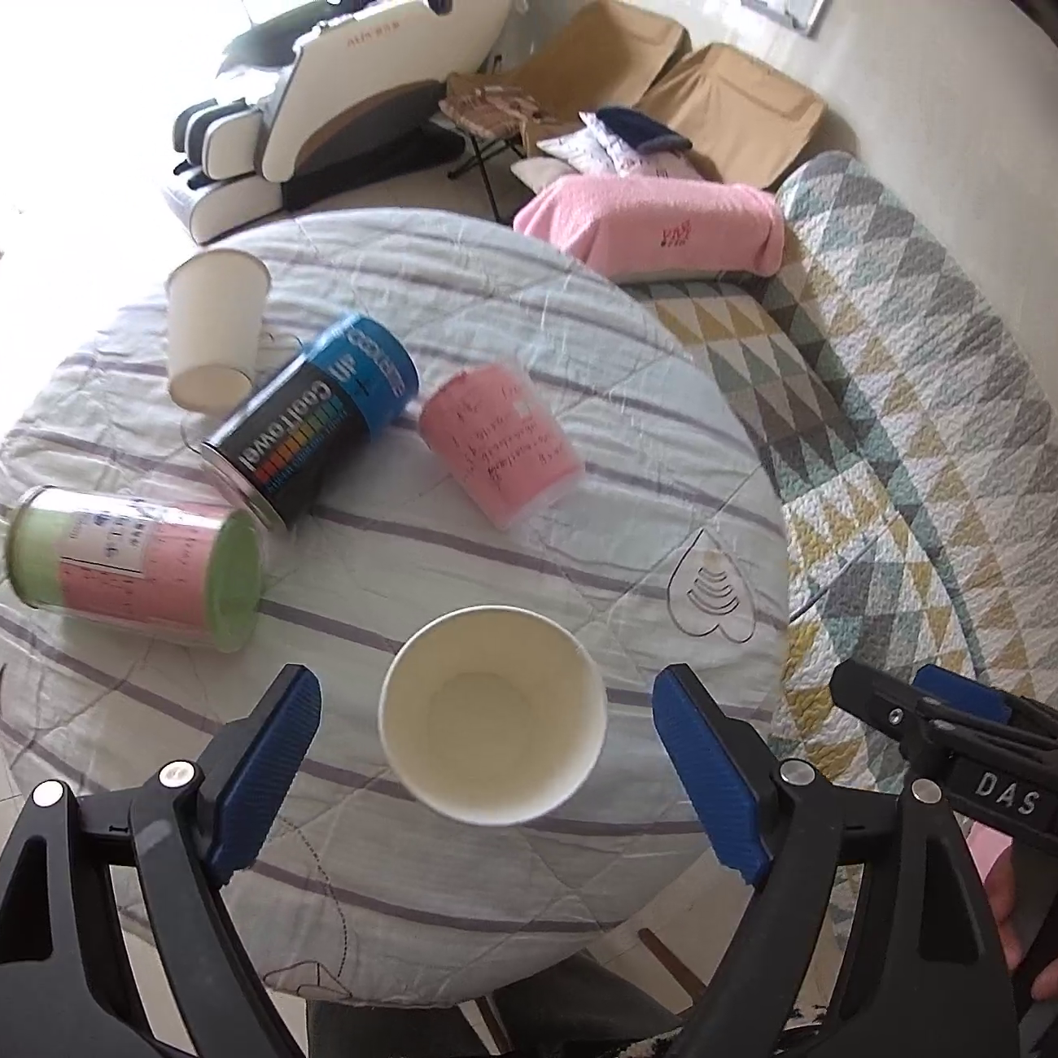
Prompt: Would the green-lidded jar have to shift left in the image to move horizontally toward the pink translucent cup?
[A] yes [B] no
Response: [B] no

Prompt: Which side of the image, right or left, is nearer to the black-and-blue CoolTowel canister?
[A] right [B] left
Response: [B] left

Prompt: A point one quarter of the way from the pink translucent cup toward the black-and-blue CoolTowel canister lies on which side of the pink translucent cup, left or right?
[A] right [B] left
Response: [B] left

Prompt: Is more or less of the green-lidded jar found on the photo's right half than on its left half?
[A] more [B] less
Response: [B] less

